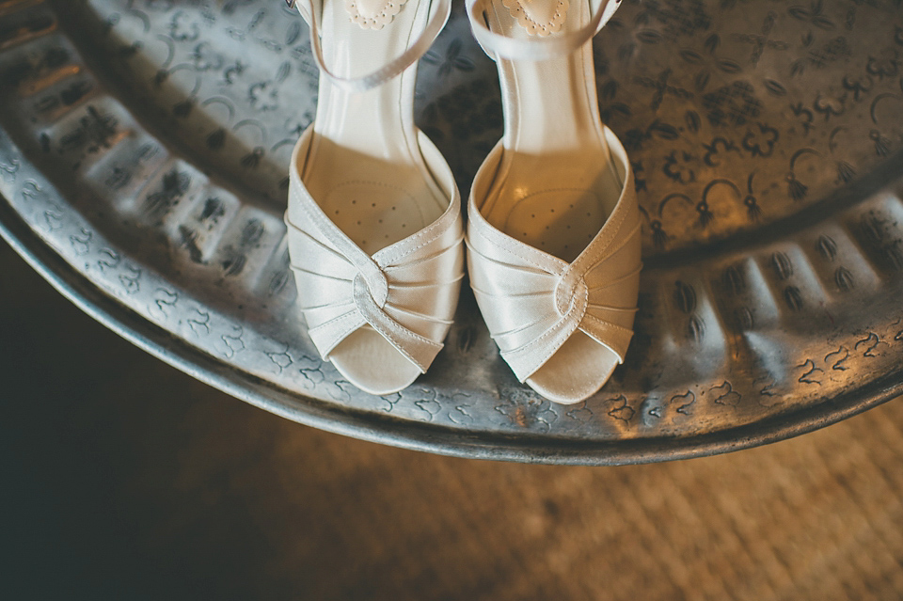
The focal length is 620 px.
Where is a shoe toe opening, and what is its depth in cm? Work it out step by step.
Location: (372, 363)
Edges: (336, 346), (413, 381)
Span in the image = sqrt((413 - 336)^2 + (381 - 346)^2) = 85 px
Actual span ≈ 4.2 cm
Distance = focal length * actual span / span in the image = 620 * 4.2 / 85 = 30.6 cm
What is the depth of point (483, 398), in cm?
33.4
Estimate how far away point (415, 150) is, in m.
0.320
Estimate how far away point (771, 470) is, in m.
0.410
